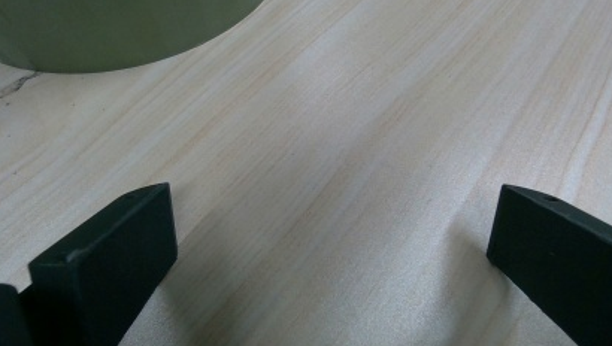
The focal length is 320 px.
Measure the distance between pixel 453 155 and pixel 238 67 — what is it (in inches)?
3.43

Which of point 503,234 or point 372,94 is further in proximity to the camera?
point 372,94

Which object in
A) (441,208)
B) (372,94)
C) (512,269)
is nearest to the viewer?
(512,269)

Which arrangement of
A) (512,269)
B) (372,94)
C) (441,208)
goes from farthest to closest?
(372,94) → (441,208) → (512,269)

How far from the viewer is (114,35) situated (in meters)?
0.11

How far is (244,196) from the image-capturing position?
10.4 cm

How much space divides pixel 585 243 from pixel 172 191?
0.10 meters

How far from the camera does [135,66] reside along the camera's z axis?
12.8cm

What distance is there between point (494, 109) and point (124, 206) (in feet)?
0.41

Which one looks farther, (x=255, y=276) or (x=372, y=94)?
(x=372, y=94)

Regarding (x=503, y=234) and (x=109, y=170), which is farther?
(x=109, y=170)

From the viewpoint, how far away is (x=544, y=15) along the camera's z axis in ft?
0.47

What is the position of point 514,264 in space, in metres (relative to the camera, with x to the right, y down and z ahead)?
(0.050, 0.022, 0.078)

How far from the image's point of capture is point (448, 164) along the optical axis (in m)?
0.11

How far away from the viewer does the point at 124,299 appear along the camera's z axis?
0.06 meters

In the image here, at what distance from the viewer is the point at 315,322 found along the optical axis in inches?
3.44

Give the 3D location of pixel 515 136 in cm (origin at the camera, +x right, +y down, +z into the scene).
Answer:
(7.5, -1.3, 11.5)

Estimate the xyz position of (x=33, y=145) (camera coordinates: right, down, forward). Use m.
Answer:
(-0.095, -0.010, 0.111)

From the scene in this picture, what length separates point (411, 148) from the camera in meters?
0.11

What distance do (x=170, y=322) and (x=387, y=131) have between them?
3.56 inches

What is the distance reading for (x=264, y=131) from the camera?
0.377 feet

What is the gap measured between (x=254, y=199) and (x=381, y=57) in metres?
0.08
